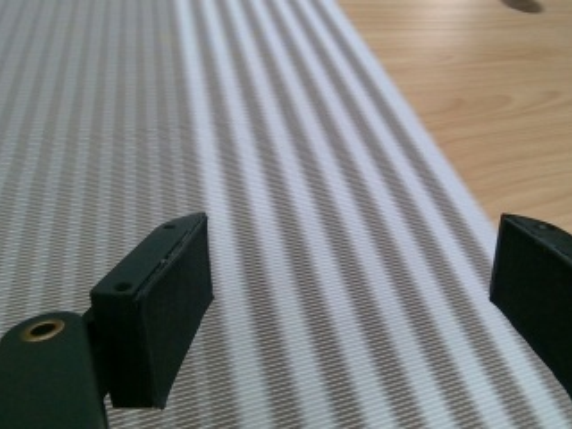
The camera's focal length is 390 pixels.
Work out how far the mat at pixel (235, 179) is from the camera's viewpoint. Tell me briefly.
Depth: 22.1 cm.
hey which is further back, pixel (471, 233) or pixel (243, 344)
Tell me briefly.
That's pixel (471, 233).
Length of the straight line joining the mat at pixel (235, 179) and pixel (374, 145)? Tell me briefly.
Looks like 9.2 cm.
Could you check which is nearer to the camera, pixel (104, 183) or pixel (120, 395)? Tell me briefly.
Pixel (120, 395) is nearer.
